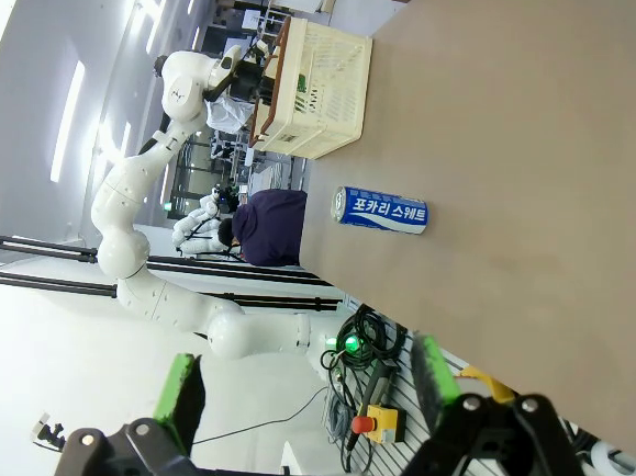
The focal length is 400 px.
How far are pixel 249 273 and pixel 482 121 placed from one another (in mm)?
1524

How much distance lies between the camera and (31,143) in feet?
6.853

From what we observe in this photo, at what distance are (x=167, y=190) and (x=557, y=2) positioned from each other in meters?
4.930

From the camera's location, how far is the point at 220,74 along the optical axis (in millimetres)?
841

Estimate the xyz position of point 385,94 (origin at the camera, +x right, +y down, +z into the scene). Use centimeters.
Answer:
(13.4, -28.6, 75.1)

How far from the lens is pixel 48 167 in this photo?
2373mm

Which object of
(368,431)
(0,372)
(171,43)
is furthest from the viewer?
(171,43)

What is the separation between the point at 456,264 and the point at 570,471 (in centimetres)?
42.1

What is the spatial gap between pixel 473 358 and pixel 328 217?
0.631 meters

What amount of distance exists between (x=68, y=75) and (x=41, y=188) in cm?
86.9

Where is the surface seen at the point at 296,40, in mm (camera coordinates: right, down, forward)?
(-45, -419, 767)

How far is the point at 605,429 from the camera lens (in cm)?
22.9

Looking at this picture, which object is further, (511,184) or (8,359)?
(8,359)

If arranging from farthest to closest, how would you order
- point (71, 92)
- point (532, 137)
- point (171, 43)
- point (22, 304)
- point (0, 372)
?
1. point (171, 43)
2. point (71, 92)
3. point (22, 304)
4. point (0, 372)
5. point (532, 137)

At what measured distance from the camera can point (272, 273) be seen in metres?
1.866

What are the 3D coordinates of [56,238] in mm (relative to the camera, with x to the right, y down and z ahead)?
(-2021, -2, 2609)

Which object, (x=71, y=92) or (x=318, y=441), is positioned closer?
(x=318, y=441)

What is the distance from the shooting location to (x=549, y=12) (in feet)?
1.089

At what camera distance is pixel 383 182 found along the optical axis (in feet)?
2.324

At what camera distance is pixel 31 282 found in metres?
1.411

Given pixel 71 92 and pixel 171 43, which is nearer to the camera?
pixel 71 92

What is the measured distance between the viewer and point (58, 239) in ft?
8.677

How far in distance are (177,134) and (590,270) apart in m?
0.908
